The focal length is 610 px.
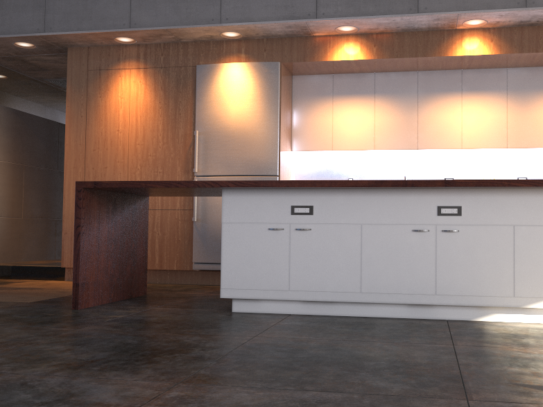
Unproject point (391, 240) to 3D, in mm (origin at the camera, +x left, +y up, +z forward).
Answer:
(-840, -257, 4250)

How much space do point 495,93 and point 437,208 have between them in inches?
121

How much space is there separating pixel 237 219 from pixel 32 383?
7.42 ft

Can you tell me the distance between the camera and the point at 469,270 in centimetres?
411

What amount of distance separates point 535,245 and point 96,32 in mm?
4999

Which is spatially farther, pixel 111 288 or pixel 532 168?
pixel 532 168

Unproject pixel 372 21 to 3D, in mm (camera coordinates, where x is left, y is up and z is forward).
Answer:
(-1005, 1826, 6099)

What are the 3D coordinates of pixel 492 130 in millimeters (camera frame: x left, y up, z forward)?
(-2434, 813, 6642)

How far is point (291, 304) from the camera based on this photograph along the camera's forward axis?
4.46 metres

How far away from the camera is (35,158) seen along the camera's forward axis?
858 centimetres

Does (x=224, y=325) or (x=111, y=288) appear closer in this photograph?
(x=224, y=325)

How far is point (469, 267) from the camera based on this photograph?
411 centimetres

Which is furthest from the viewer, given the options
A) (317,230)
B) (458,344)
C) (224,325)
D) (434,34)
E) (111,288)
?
(434,34)

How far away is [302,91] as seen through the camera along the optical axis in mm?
7192

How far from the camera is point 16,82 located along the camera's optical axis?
8506mm

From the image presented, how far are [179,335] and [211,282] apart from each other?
3.31 m

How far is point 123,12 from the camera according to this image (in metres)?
6.65

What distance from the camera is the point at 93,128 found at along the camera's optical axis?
284 inches

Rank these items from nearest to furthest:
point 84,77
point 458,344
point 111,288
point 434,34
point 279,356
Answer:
point 279,356, point 458,344, point 111,288, point 434,34, point 84,77

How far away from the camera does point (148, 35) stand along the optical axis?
6796 mm

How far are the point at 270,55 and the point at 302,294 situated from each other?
10.7ft

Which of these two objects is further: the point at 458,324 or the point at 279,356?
the point at 458,324

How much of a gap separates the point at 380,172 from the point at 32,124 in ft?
15.6
